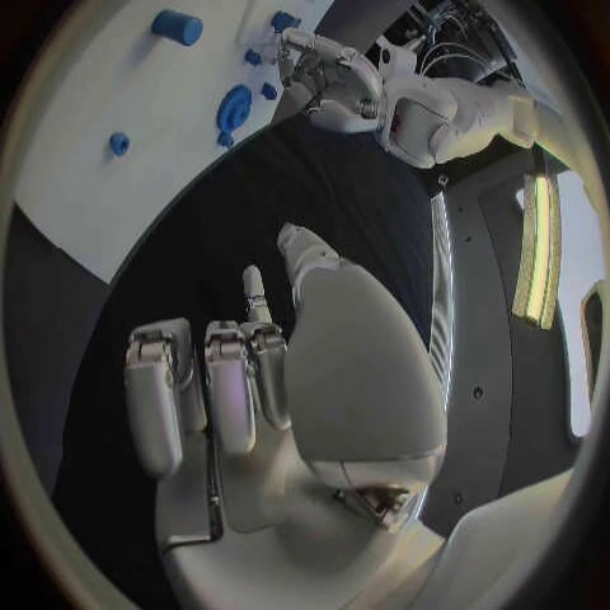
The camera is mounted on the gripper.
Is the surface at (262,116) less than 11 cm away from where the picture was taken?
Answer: No
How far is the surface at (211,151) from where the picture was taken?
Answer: About 20.4 cm
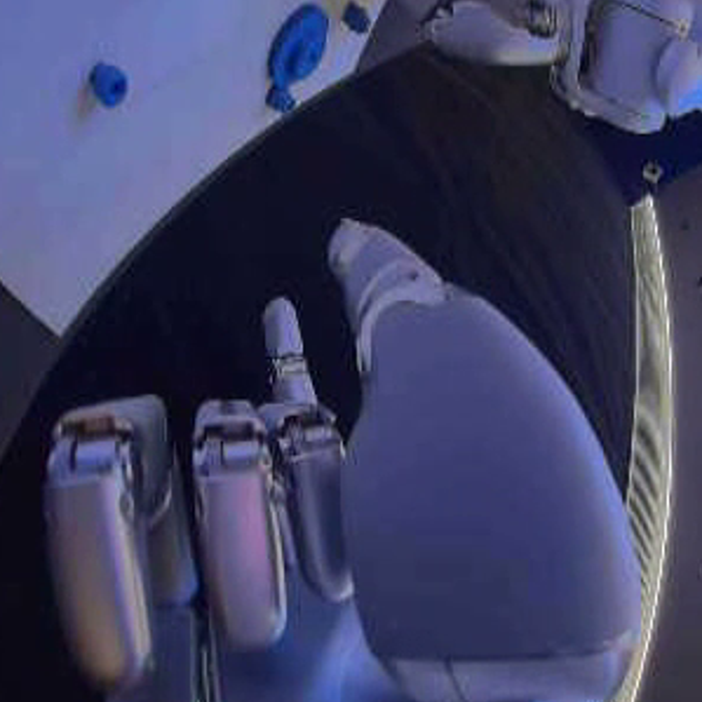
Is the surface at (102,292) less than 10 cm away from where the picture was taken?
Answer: No
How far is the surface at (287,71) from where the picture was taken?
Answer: About 21.6 cm
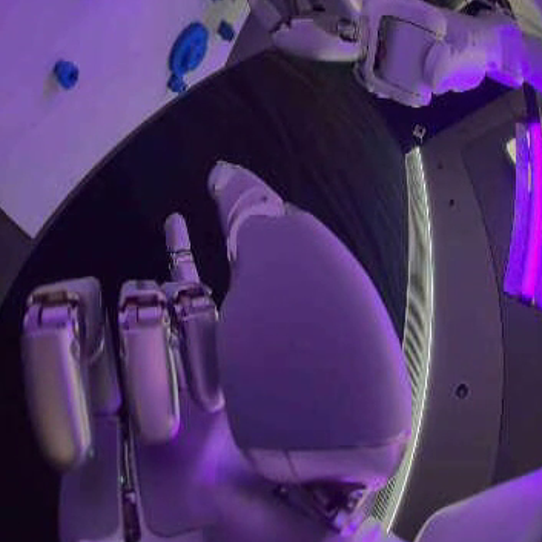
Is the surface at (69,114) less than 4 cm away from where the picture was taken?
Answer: No
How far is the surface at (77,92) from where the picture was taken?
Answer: About 8.7 cm
